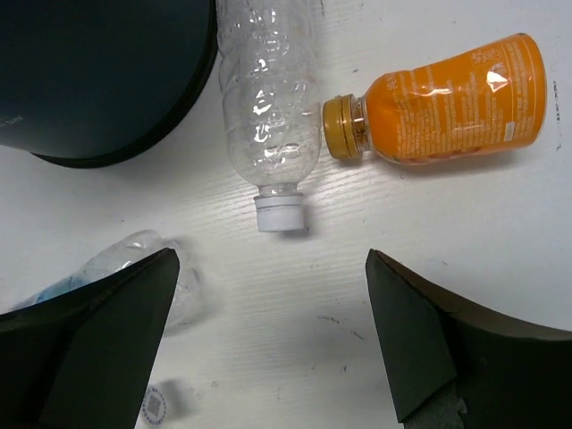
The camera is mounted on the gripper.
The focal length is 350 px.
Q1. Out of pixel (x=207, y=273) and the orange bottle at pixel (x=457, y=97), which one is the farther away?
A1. pixel (x=207, y=273)

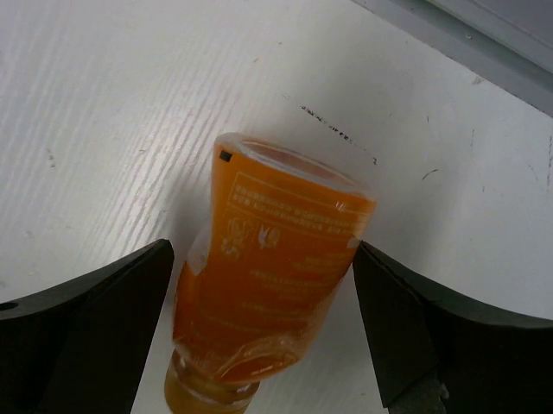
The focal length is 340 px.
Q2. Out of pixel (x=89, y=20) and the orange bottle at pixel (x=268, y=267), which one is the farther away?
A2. pixel (x=89, y=20)

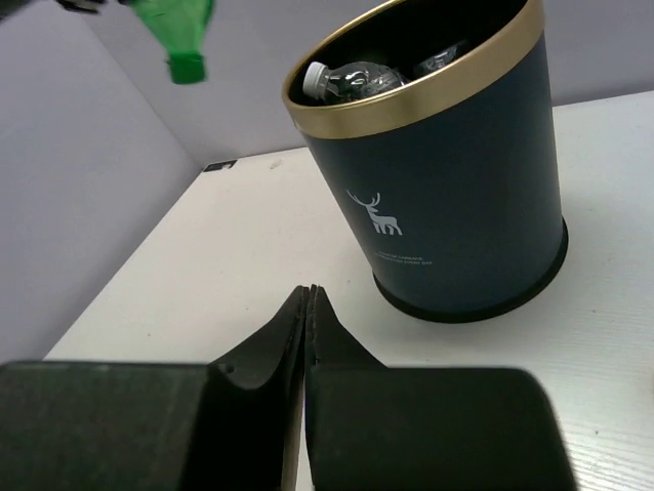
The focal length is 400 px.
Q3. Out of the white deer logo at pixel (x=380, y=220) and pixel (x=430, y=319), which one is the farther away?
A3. pixel (x=430, y=319)

